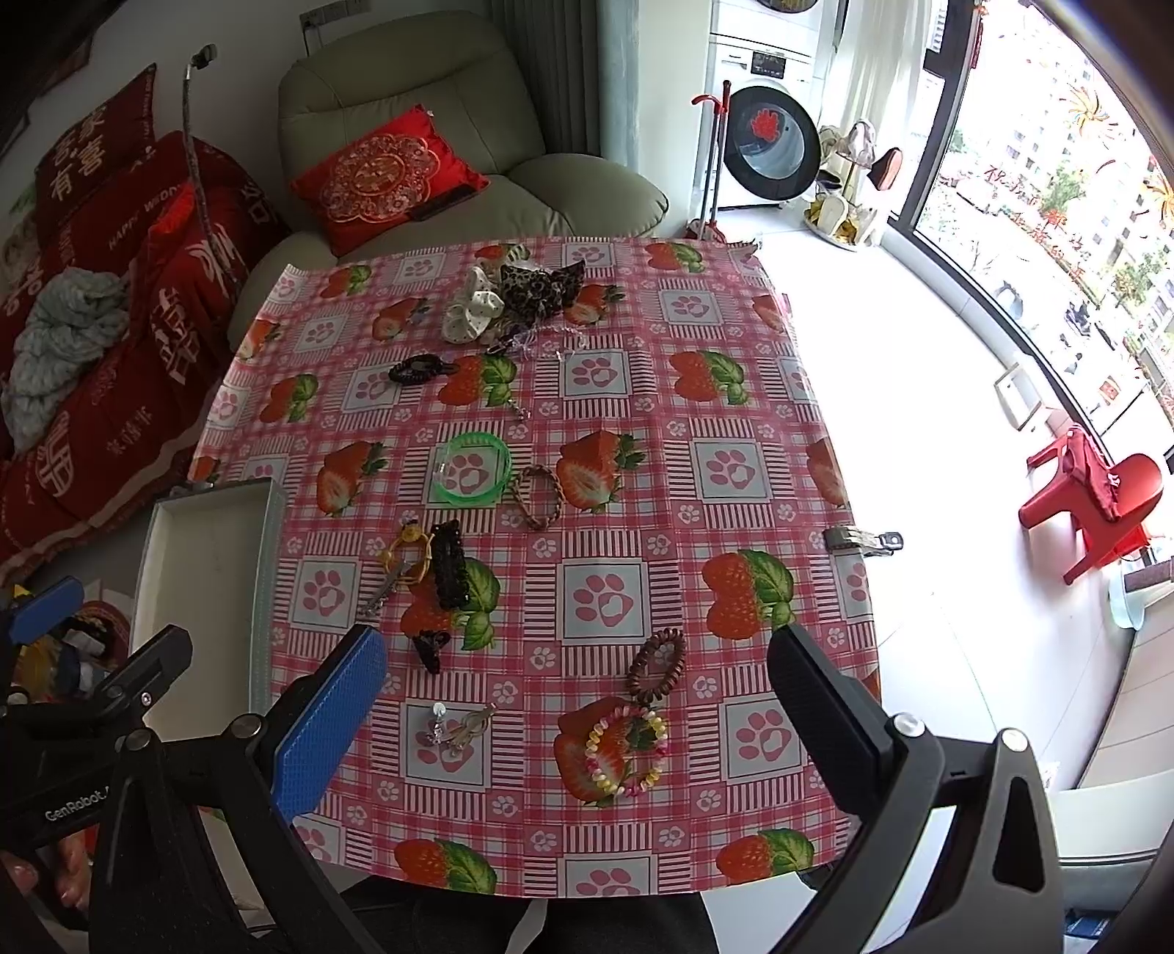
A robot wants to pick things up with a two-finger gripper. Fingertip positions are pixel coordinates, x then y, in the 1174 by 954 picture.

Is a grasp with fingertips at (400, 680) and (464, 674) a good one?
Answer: No

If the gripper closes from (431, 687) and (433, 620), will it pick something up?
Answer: No

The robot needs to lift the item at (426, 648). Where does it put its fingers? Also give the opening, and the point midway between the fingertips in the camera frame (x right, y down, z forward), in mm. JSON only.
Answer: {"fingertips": [[409, 652], [454, 652]], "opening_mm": 39, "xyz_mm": [-115, 122, 337]}

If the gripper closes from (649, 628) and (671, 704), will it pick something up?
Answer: Yes

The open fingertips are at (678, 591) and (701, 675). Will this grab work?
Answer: No

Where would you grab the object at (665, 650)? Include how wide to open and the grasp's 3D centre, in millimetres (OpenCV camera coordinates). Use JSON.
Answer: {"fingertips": [[626, 644], [688, 684]], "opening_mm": 58, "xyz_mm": [64, 126, 331]}

